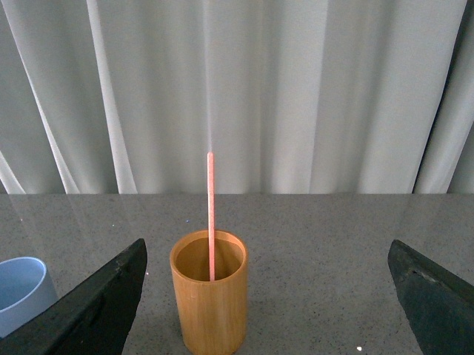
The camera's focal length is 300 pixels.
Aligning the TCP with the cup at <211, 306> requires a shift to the left.
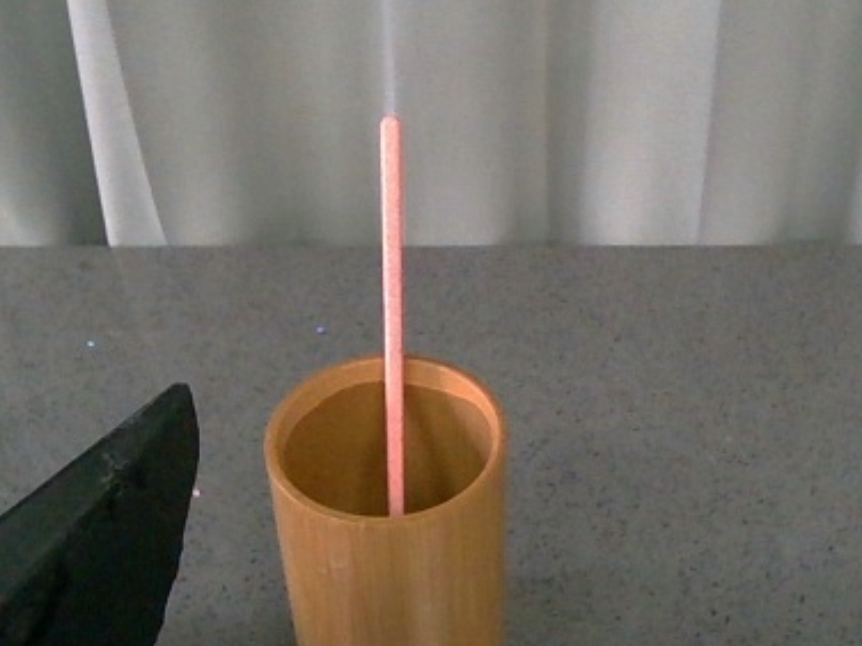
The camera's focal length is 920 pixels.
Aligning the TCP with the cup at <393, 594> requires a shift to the left.
